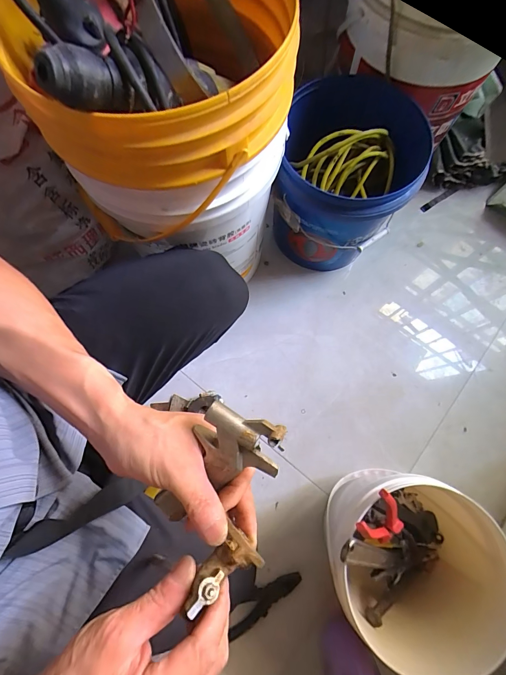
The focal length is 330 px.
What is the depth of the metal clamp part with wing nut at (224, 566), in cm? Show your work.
Endpoints: (182, 612), (258, 554)
Real span ≈ 6.9 cm
Span in pixels = √((258 − 182)² + (612 − 554)²) = 96 px
Distance = focal length × real span / span in pixels = 330 × 6.9 / 96 = 23.7 cm
